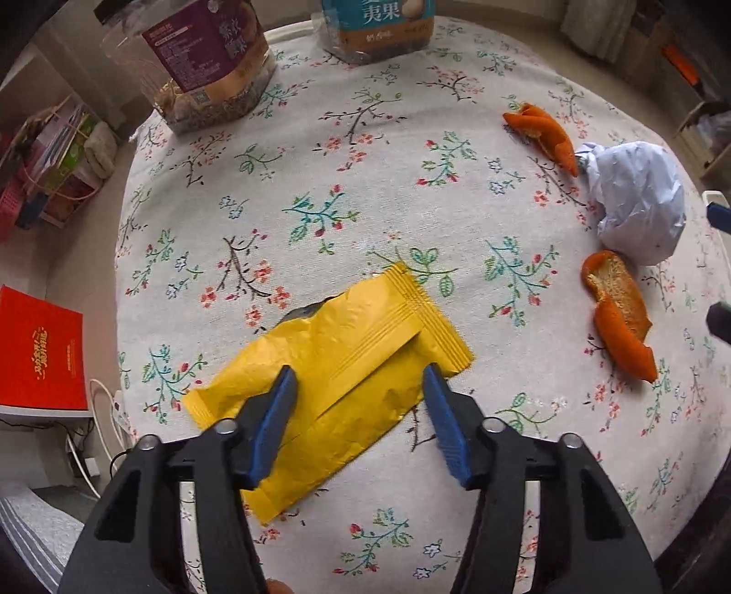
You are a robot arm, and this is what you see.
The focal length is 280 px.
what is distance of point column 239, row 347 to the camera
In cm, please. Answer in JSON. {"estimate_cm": 13.3}
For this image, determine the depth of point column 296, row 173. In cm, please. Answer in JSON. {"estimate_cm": 15.5}
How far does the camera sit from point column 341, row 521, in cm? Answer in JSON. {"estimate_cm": 10.7}
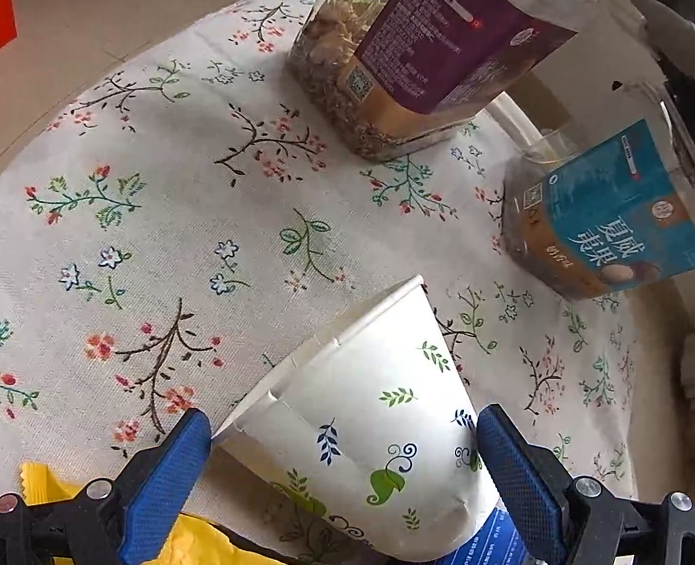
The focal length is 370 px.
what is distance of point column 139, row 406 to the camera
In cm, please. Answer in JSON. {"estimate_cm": 11.3}
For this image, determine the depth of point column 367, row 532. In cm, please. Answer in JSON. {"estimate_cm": 9.9}
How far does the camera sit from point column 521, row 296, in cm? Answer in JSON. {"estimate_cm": 20.9}
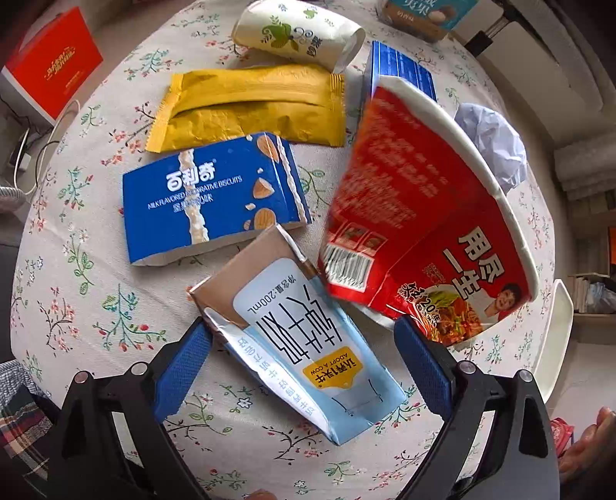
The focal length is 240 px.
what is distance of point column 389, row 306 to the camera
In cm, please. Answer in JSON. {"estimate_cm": 11.0}
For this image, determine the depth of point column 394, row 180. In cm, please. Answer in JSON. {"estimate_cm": 8.5}
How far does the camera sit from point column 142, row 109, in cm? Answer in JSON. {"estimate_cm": 12.4}
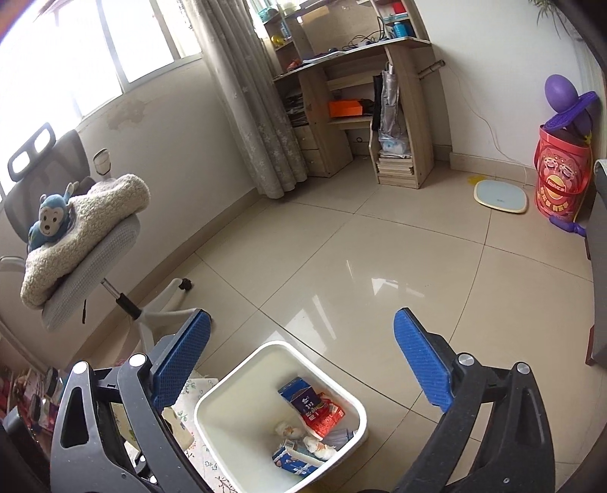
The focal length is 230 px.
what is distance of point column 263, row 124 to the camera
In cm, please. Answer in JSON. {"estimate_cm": 113.1}
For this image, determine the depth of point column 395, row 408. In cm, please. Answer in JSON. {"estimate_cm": 42.1}
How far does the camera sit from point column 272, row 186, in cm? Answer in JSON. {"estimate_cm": 132.3}
